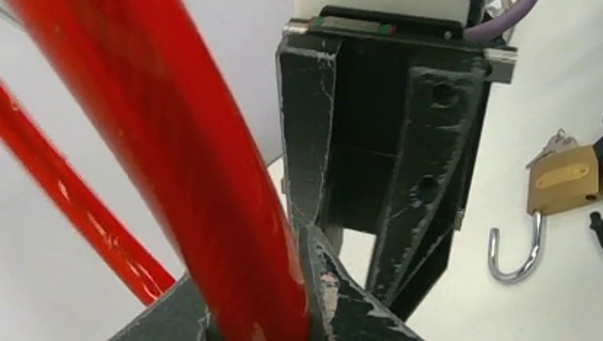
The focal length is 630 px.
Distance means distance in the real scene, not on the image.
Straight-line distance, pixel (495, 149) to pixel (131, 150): sixty-two centimetres.
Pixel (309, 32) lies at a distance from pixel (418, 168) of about six centimetres.
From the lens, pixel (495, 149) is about sixty-five centimetres away.
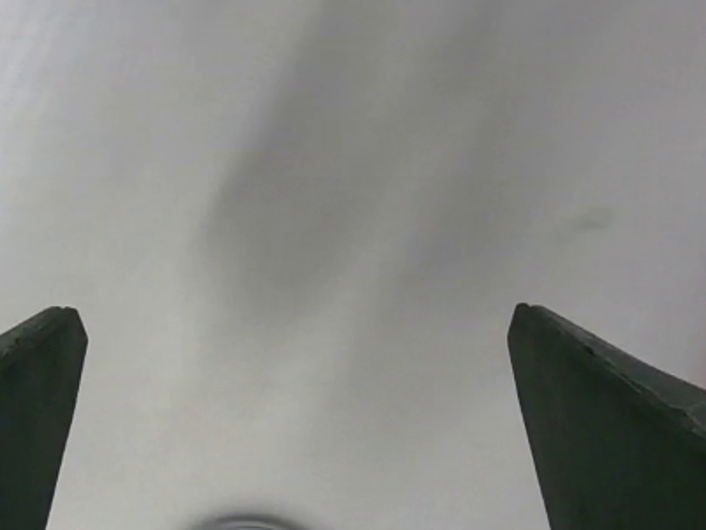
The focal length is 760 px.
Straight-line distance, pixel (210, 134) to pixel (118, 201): three centimetres.
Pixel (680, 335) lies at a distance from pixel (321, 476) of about eleven centimetres.
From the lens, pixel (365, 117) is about twenty centimetres away.
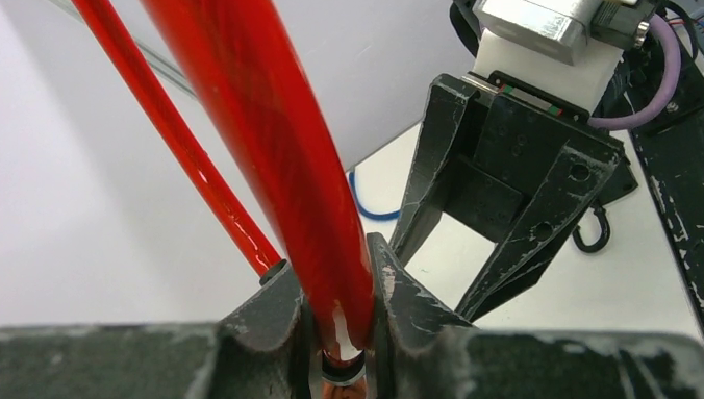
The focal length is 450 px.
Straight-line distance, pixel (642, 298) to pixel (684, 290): three centimetres.
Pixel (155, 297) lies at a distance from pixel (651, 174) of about seventy-eight centimetres.
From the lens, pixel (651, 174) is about forty-six centimetres away.
